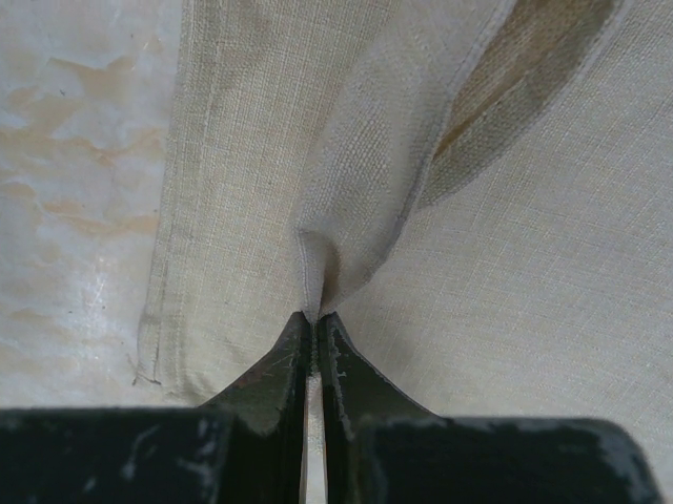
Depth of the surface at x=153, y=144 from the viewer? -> The camera is 16.0 centimetres from the surface at x=153, y=144.
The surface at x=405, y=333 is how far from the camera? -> Roughly 20.0 centimetres.
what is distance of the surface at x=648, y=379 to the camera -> 20.6 centimetres, roughly.
